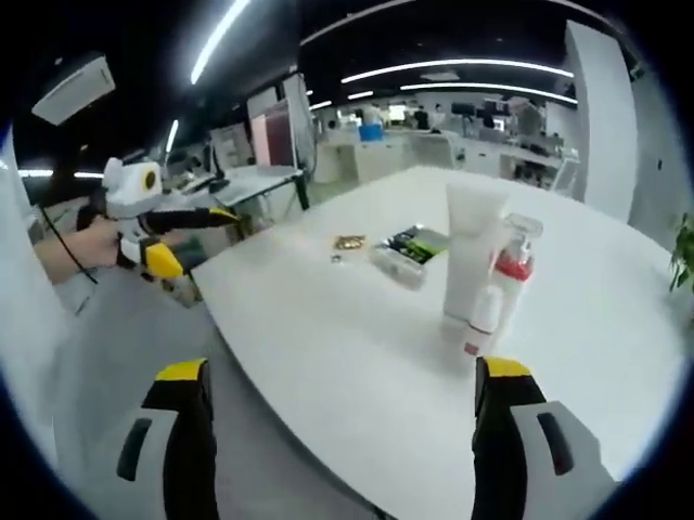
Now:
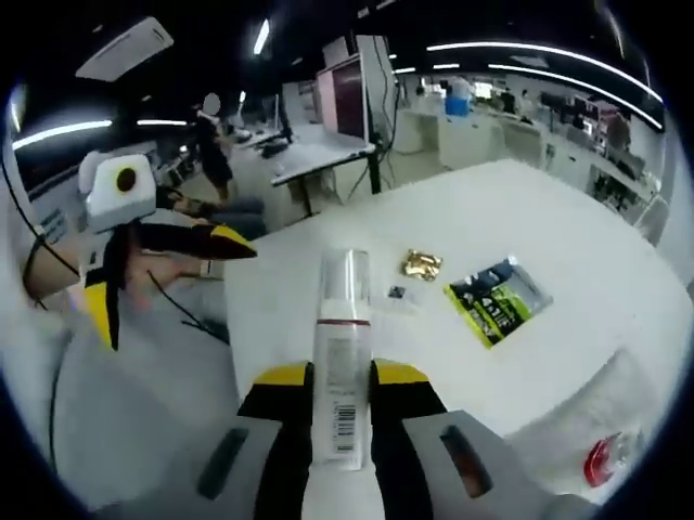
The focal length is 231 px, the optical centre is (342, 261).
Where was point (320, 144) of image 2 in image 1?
[257, 176]
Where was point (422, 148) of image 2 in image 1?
[340, 177]
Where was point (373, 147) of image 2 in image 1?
[301, 172]
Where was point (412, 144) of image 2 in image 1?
[331, 174]
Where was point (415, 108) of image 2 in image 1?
[332, 141]
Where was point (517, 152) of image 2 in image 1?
[429, 161]
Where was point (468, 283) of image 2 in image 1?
[386, 243]
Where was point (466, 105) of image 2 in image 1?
[380, 129]
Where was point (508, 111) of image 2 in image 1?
[422, 127]
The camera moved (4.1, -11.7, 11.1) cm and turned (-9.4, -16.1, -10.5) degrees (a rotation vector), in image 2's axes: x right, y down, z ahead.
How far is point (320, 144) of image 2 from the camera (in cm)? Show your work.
Same point in image 1: (257, 176)
Lens distortion: too large to triangulate
Estimated depth ≈ 63.6 cm
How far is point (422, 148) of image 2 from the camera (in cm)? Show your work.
Same point in image 1: (340, 177)
Lens distortion: too large to triangulate
Estimated depth ≈ 313.5 cm
